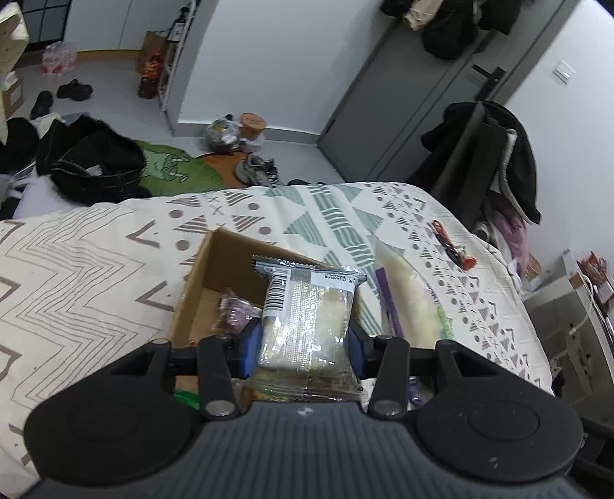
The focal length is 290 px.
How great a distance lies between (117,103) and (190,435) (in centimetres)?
169.2

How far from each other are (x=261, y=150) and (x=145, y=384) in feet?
4.83

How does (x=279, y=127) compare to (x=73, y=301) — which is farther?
(x=279, y=127)

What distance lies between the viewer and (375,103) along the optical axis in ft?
4.49

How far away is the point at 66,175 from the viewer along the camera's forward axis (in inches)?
21.52

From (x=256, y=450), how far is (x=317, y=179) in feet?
4.96

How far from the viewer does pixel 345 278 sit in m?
0.15

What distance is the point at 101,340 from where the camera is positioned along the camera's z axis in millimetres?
218

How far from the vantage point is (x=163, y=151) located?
106.8 cm

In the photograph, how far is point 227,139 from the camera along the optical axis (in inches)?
45.36

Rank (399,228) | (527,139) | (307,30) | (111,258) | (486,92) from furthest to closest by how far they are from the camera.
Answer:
(307,30) → (486,92) → (527,139) → (399,228) → (111,258)

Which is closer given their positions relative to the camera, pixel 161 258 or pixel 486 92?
pixel 161 258

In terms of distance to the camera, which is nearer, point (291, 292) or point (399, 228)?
point (291, 292)

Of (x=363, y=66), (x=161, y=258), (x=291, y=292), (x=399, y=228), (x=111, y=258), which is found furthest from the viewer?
(x=363, y=66)

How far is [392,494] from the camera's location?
3.5cm

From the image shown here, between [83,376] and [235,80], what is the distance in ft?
4.27

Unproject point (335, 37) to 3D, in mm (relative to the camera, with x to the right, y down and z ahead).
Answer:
(155, -1085, 1112)

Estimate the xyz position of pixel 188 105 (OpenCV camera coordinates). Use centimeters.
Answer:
(-52.6, -68.4, 109.2)

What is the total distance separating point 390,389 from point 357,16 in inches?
61.97

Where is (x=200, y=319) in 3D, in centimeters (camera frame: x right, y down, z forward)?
(-10.9, 6.6, 28.1)

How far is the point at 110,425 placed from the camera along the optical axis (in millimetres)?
45

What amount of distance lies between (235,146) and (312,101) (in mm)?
553

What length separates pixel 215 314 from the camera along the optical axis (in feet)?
0.96
